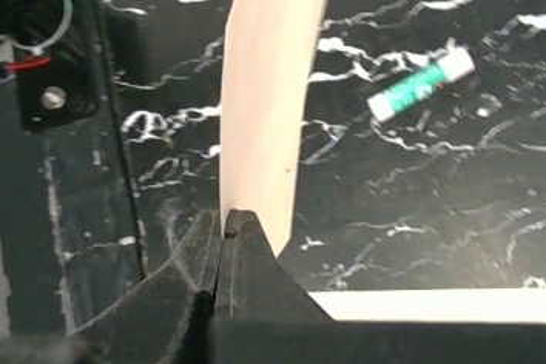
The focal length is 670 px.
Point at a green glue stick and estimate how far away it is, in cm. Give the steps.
Location: (452, 67)
Endpoints: (371, 114), (470, 56)
Span in the image = sqrt((470 - 371)**2 + (114 - 56)**2) = 115 px
Physical span ~ 8.5 cm
Depth = focal length * physical span / span in the image = 670 * 8.5 / 115 = 49.5 cm
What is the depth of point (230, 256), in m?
0.109
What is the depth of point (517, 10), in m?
0.519
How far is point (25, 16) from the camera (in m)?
0.517
